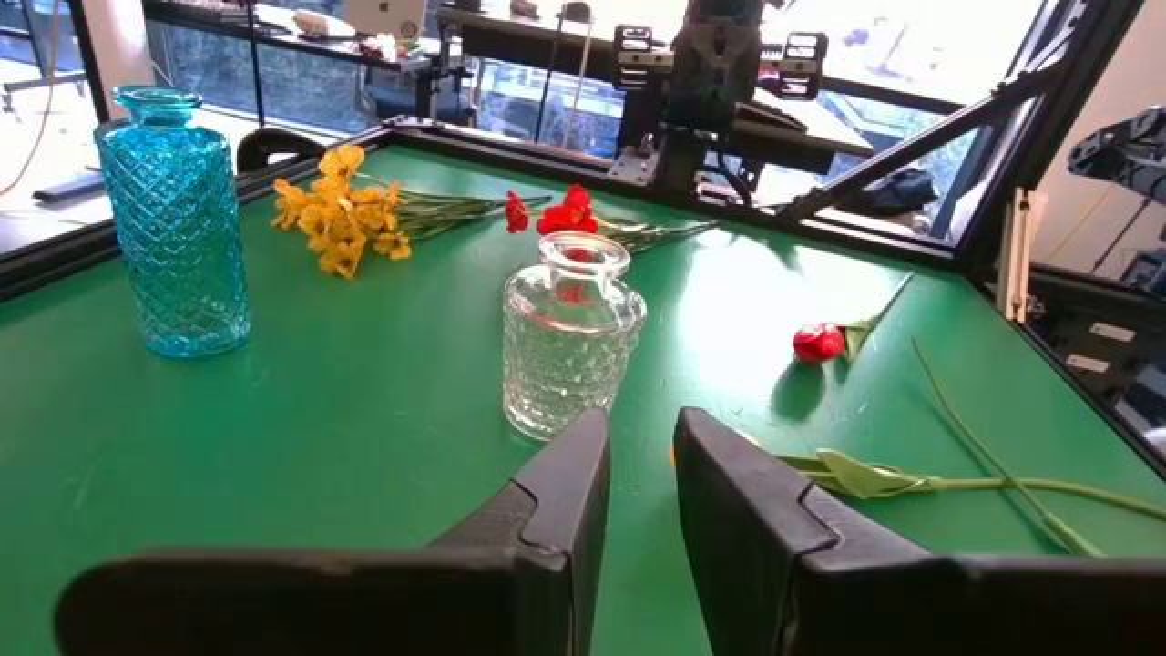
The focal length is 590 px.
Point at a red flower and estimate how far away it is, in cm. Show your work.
Position in the image: (820, 343)
Opposite edges: (793, 343), (844, 343)
Apparent span = 844 − 793 = 51 px
Real span ≈ 3.9 cm
Depth = focal length × real span / apparent span = 590 × 3.9 / 51 = 45.1 cm
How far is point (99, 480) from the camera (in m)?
0.25
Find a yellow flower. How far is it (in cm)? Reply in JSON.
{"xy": [390, 245], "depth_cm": 49.2}
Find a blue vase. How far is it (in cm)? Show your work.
Position in the image: (164, 155)
Opposite edges: (151, 89), (207, 354)
Apparent span = √((207 − 151)² + (354 − 89)²) = 271 px
Real span ≈ 14.0 cm
Depth = focal length × real span / apparent span = 590 × 14.0 / 271 = 30.5 cm
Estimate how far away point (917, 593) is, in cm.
3.9
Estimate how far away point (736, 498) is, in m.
0.07
